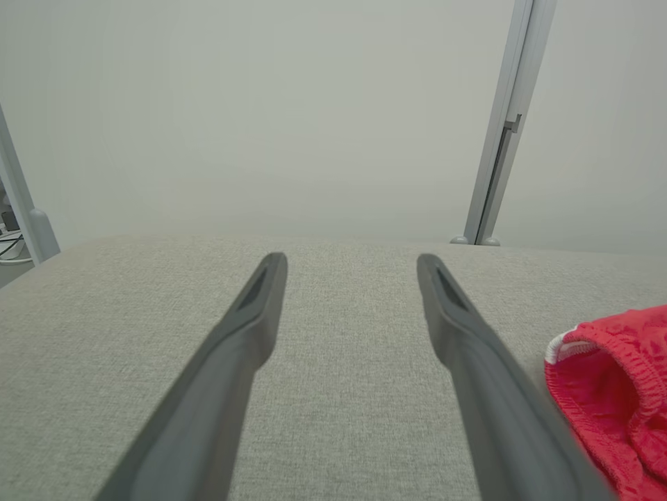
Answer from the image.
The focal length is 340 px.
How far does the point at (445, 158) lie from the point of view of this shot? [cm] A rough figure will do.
65 cm.

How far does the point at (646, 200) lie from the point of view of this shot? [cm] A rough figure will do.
64 cm.

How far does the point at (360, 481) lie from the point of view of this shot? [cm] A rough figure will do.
18 cm.

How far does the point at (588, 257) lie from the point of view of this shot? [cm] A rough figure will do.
41 cm.

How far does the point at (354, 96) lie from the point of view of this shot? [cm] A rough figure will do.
61 cm.

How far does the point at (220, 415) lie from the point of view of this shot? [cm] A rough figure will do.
6 cm.

